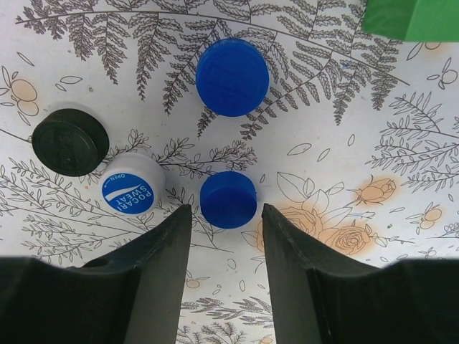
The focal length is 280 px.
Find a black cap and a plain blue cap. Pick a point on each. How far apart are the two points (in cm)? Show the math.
Black cap: at (70, 143), depth ≈ 12.2 cm
Plain blue cap: at (232, 72), depth ≈ 10.9 cm
Gap across the image ≈ 7.5 cm
Depth gap = 12.2 - 10.9 = 1.3 cm
Total distance = sqrt(gap across the image^2 + depth gap^2) = sqrt(7.5^2 + 1.3^2) = 7.6 cm
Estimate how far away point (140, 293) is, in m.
0.065
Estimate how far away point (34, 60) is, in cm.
11.5
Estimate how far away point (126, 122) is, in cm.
13.1
